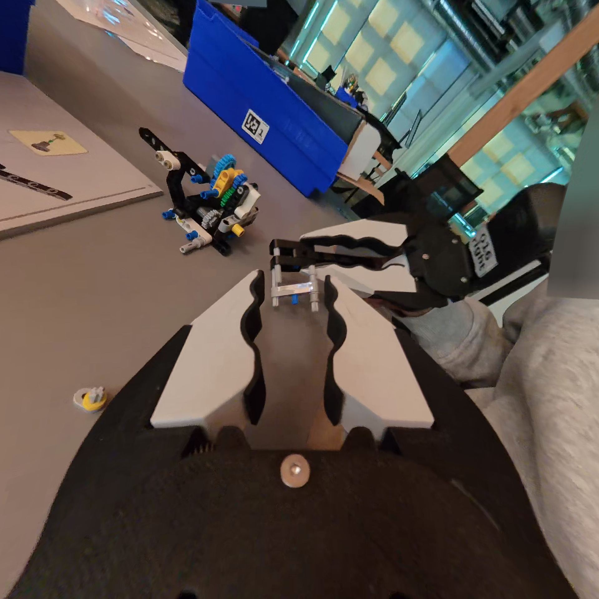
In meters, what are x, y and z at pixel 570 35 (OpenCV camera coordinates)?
(1.899, -1.855, 1.763)

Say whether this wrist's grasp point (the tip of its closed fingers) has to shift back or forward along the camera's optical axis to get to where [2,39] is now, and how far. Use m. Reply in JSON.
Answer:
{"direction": "forward", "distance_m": 0.019}

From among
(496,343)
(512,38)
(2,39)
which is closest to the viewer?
(2,39)

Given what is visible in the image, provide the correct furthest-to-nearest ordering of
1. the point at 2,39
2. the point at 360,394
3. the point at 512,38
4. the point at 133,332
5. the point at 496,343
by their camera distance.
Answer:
1. the point at 512,38
2. the point at 496,343
3. the point at 2,39
4. the point at 133,332
5. the point at 360,394

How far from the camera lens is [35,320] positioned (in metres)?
0.11

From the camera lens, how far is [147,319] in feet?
0.48

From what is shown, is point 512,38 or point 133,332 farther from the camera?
point 512,38

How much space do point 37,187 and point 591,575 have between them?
13.96 inches

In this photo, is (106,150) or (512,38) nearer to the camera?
(106,150)

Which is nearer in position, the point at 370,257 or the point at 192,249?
the point at 192,249

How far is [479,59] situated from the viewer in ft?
14.07

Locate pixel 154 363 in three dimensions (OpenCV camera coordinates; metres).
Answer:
(-0.045, 0.020, 0.079)

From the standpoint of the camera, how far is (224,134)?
38.6cm

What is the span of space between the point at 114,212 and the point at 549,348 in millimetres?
340

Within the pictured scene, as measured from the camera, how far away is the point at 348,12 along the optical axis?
4704 mm

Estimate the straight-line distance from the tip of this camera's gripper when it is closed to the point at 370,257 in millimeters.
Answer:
136

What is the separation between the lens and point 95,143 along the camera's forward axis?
0.20m

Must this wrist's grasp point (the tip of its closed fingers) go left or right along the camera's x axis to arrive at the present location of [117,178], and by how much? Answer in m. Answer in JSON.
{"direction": "left", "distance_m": 0.139}

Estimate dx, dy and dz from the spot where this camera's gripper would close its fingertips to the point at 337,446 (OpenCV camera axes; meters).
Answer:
(0.026, 0.117, 0.023)

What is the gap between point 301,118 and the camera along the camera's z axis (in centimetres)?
37.6

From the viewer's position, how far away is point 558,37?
264.4 cm

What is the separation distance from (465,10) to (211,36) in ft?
20.20

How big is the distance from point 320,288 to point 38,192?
219mm

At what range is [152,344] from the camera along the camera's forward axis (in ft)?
0.46

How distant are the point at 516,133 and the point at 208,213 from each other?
6898mm

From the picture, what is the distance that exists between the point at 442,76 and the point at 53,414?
7163 mm

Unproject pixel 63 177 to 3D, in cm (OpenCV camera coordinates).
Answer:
(-15.3, -7.9, 16.3)
